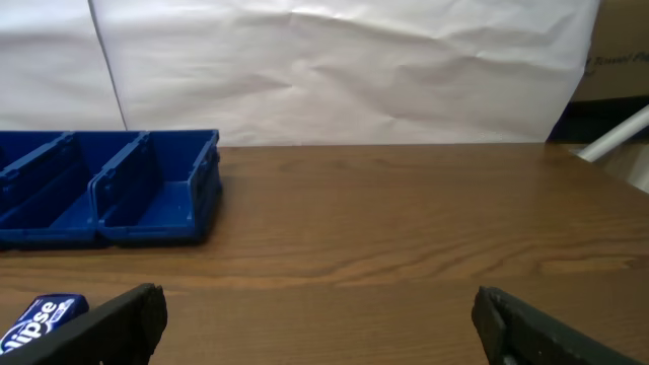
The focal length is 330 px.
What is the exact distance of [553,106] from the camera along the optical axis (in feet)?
1.97

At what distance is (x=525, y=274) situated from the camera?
34.0 cm

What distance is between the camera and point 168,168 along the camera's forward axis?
1.555 ft

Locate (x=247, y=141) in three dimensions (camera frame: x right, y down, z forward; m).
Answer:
(-0.130, -0.077, 0.579)

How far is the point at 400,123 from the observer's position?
0.59m

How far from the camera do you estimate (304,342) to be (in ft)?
0.89

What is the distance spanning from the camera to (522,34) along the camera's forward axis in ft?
1.73

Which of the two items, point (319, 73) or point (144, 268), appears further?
point (319, 73)

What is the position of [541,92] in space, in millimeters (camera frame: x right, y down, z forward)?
(385, -164, 582)

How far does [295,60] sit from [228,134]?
6.64 inches

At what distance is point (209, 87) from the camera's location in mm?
522

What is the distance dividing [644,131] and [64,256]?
95.2cm

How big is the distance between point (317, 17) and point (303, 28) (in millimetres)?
26

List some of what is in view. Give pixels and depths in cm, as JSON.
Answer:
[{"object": "blue candy", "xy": [37, 316], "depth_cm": 25.0}]

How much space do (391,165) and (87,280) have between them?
0.43 meters

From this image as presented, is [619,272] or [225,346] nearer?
[225,346]

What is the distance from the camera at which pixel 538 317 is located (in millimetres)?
75

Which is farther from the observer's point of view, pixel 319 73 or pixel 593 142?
pixel 593 142
